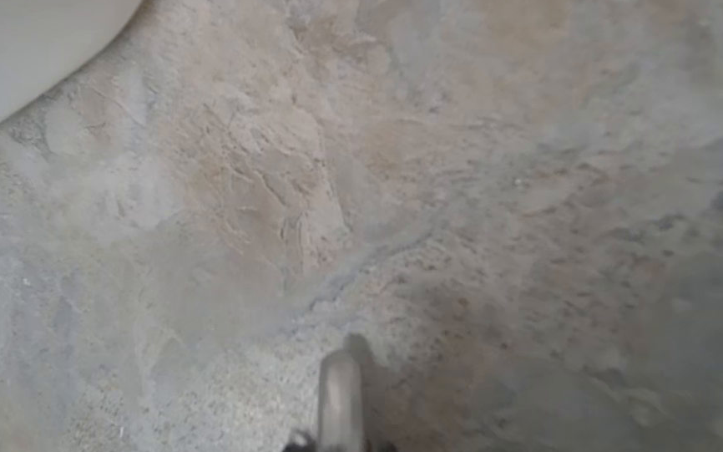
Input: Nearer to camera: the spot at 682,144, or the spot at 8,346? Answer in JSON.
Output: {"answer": "spot at 682,144"}
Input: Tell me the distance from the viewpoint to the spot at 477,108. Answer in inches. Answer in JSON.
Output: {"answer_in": 3.6}
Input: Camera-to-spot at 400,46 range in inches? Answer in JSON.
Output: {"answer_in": 3.8}
